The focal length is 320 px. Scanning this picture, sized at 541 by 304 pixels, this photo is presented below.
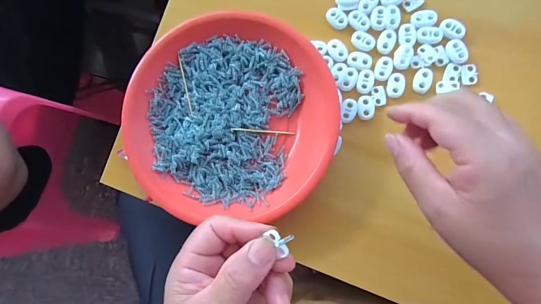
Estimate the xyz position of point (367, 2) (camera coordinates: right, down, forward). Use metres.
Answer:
(0.091, -0.141, 0.309)

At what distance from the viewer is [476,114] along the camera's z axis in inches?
7.68

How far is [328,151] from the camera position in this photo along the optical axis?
27.9 cm

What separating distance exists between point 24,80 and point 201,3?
379 mm

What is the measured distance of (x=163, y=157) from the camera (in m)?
0.300

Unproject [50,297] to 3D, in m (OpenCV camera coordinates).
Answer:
(-0.628, 0.415, 0.878)

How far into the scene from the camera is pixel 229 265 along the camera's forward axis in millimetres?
191

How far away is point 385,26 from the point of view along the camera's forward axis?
30.5 cm

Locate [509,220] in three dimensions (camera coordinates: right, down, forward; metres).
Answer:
(0.129, 0.037, 0.181)

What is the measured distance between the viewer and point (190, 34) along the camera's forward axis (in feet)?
0.981

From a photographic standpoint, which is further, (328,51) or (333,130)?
(328,51)

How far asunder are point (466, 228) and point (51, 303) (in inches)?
42.56

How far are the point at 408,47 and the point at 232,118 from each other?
17.2 centimetres

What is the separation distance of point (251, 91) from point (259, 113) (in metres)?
0.022

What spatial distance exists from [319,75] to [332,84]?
1.5cm

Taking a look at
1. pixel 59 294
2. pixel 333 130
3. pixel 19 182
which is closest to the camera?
pixel 333 130

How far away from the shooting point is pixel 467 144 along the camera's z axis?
7.41 inches

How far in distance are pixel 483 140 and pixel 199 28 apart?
0.243m

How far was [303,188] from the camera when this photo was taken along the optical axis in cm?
27.7

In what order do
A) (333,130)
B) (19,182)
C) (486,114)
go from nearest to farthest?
(486,114)
(333,130)
(19,182)

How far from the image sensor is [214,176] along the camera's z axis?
0.299 m

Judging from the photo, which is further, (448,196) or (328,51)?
(328,51)

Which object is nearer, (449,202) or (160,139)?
(449,202)
